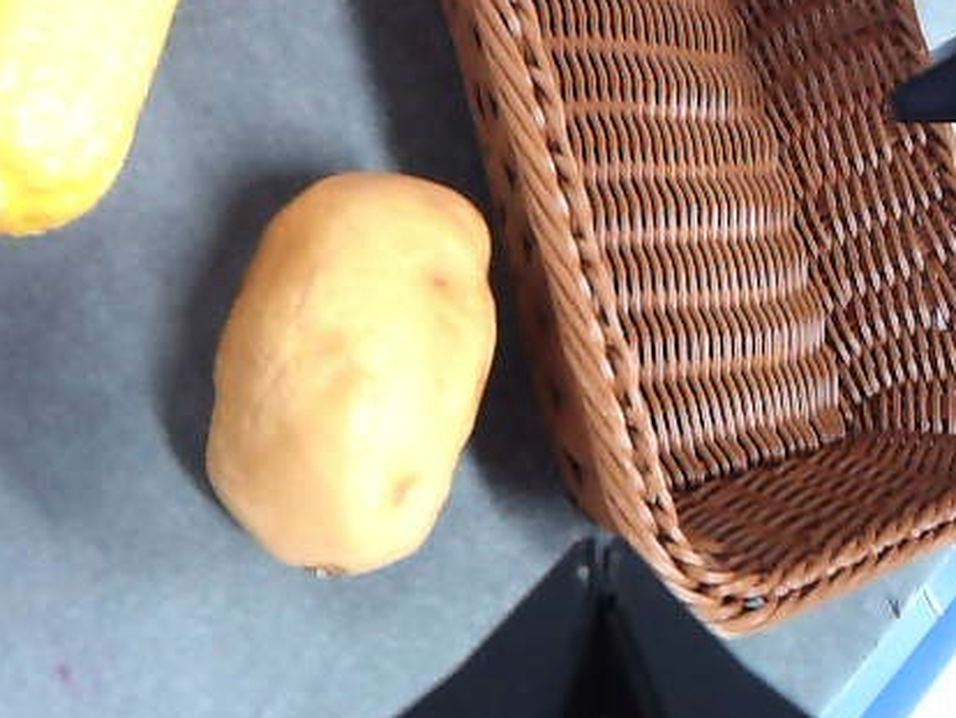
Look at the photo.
Prompt: Which of the image's two halves, left or right, should you print if you want the part of the basket at (756, 571) out of the print?
Response: left

Prompt: With a left-right mirroring error, which side of the gripper would the potato at (354, 372) show up on in the camera image, right or left?
Response: right

